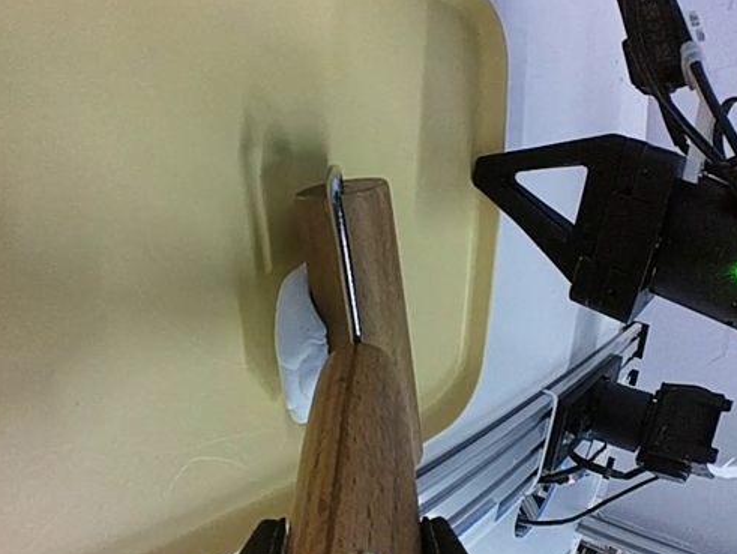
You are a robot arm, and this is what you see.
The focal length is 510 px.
From the viewpoint of this photo, the surface at [359, 131] is 7.2 in away.
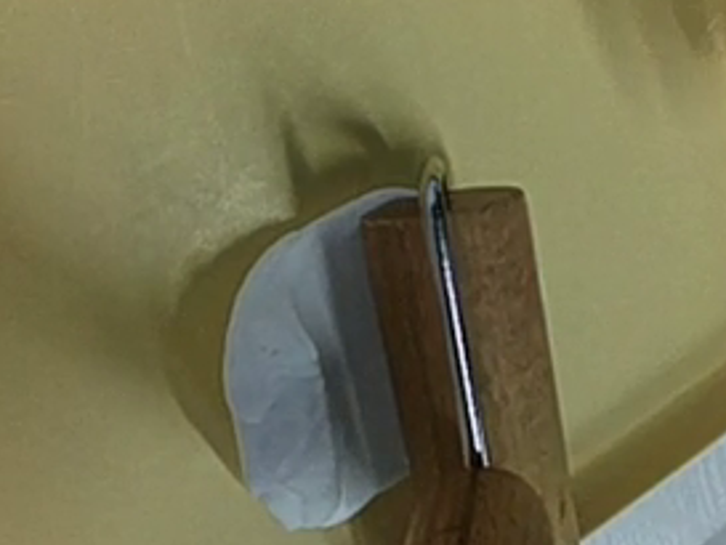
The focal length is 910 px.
From the viewpoint of this photo, the surface at [578, 357] is 7.9 in away.
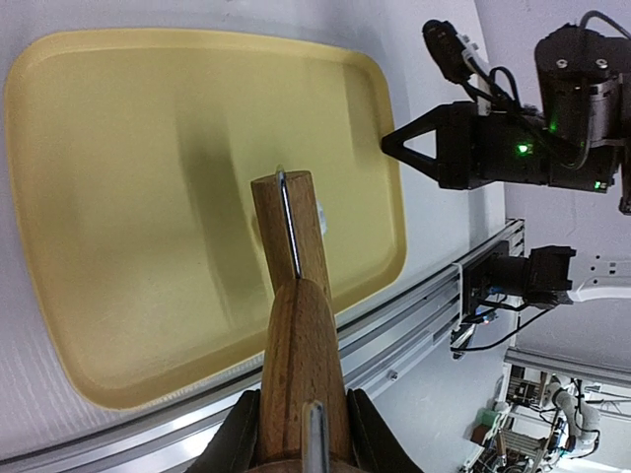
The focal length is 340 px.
From the viewpoint of this photo, the surface at [421, 149] is 14.1 in away.
